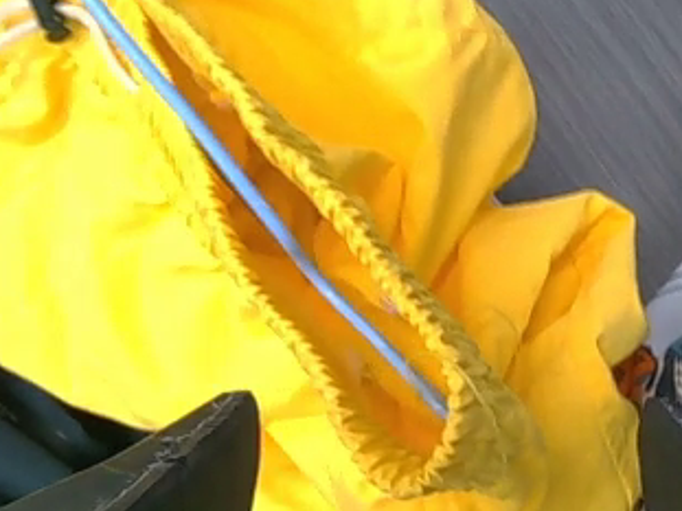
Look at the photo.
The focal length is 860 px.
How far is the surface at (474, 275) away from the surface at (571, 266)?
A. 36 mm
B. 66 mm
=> A
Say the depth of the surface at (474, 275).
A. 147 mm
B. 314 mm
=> B
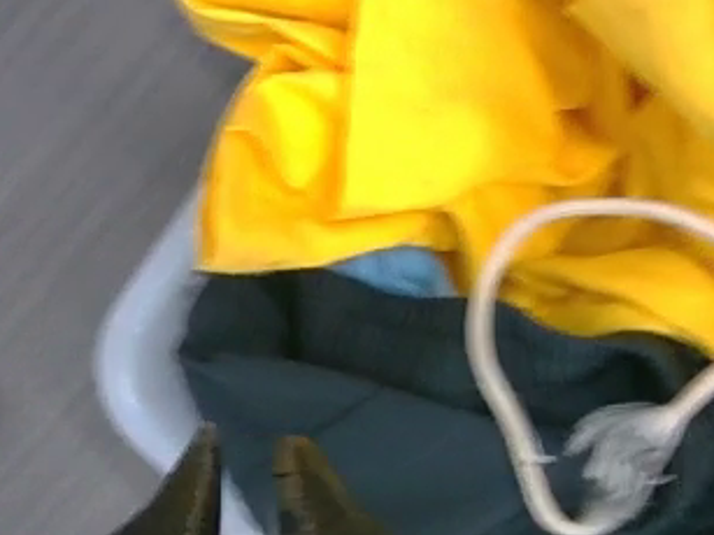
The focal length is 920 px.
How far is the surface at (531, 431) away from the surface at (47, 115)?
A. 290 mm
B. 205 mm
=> A
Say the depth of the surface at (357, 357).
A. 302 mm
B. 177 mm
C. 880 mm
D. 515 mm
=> A
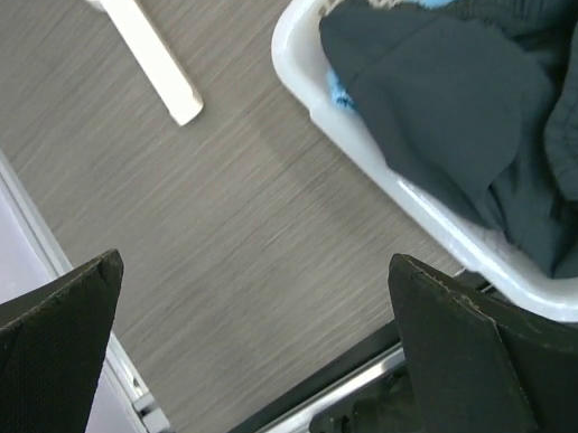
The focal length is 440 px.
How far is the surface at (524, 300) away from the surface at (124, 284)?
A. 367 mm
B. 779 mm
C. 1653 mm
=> A
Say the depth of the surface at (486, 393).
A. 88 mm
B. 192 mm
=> A
